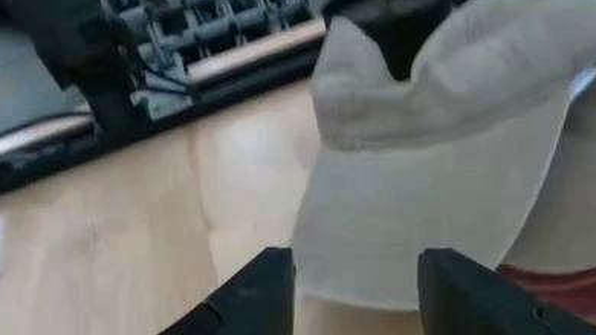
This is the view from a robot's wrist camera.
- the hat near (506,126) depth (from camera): 231 mm.
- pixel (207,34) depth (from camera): 2280 mm.
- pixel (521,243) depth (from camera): 229 mm.
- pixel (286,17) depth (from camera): 2319 mm.
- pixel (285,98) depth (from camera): 554 mm.
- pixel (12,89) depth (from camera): 3273 mm.
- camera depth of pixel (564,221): 224 mm.
